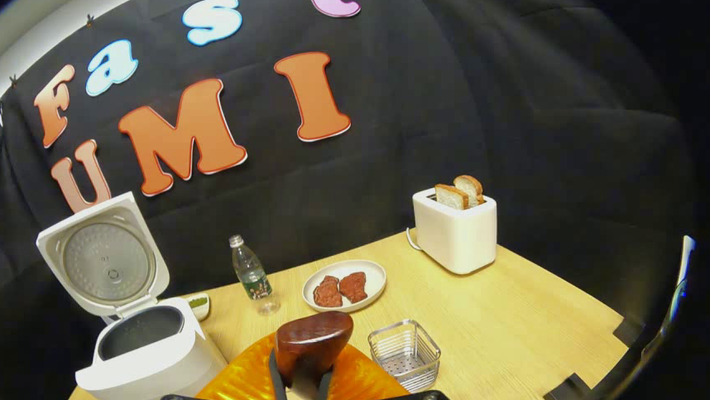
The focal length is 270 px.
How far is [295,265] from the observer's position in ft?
2.618

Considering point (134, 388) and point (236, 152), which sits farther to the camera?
point (236, 152)

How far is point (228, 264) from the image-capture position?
741mm

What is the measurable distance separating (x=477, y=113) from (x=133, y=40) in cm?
119.4

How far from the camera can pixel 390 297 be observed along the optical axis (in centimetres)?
51.7

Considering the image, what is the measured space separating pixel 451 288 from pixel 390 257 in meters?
0.230

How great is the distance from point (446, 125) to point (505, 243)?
0.512 m

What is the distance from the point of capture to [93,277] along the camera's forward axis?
0.933 feet

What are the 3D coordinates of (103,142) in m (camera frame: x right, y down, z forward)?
(-0.754, -0.224, 0.523)

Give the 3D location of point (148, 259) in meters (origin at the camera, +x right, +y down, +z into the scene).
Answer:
(-0.379, 0.125, 0.373)

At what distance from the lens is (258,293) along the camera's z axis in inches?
20.65

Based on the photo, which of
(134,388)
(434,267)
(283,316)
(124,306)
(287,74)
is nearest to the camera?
(134,388)

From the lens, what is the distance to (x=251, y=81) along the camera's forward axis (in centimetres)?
63.6

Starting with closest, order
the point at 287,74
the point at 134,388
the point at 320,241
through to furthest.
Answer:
the point at 134,388
the point at 287,74
the point at 320,241

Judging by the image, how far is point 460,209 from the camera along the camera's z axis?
1.653 ft

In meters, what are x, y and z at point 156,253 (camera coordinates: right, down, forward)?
(-0.361, 0.111, 0.382)

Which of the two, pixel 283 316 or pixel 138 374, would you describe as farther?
pixel 283 316

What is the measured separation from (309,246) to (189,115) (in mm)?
572

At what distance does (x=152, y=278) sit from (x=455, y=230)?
1.972 feet

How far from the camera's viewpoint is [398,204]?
0.843 m

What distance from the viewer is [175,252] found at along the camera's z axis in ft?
2.241

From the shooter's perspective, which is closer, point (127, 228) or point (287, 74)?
point (127, 228)

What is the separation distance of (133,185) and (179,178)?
16.5 centimetres
